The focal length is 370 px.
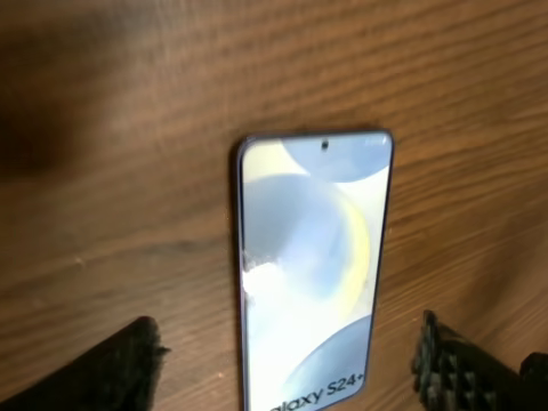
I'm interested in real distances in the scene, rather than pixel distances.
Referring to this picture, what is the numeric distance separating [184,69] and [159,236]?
6.2cm

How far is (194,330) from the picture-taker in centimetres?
16.4

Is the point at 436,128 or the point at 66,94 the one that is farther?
the point at 436,128

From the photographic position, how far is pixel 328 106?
156mm

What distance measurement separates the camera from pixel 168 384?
0.168m

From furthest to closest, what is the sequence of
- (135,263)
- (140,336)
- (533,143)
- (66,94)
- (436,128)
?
(533,143), (436,128), (135,263), (66,94), (140,336)

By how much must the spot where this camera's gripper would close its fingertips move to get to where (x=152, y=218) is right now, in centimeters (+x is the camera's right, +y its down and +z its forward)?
(-4.9, -2.9, 4.5)

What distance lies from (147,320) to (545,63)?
0.816ft

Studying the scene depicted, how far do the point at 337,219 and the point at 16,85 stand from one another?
124 millimetres

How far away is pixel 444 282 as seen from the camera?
0.773 ft

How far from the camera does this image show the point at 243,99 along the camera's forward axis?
14.0 centimetres

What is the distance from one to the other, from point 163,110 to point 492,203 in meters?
0.207

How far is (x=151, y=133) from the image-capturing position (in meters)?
0.130

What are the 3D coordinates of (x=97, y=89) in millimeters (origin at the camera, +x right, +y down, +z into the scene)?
(-55, -36, 119)

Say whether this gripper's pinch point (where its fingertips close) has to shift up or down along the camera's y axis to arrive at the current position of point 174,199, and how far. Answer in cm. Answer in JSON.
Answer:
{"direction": "up", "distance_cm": 3.6}

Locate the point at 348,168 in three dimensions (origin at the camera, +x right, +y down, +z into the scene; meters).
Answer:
(0.032, -0.016, 0.160)

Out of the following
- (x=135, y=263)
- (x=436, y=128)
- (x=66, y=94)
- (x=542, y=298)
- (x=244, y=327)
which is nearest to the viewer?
(x=66, y=94)

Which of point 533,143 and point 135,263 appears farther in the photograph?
point 533,143

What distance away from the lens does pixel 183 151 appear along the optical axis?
137 mm

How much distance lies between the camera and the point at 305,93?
14.9cm

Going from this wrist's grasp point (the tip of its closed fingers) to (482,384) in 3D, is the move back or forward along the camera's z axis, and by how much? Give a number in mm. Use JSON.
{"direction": "back", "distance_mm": 30}

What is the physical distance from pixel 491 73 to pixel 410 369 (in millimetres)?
196

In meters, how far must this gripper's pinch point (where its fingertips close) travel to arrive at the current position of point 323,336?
0.102

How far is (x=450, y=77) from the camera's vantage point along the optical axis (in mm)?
180

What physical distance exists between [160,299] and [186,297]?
1.1 cm

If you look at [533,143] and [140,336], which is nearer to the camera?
[140,336]

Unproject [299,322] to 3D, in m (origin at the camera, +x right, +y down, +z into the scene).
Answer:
(0.013, 0.057, 0.179)
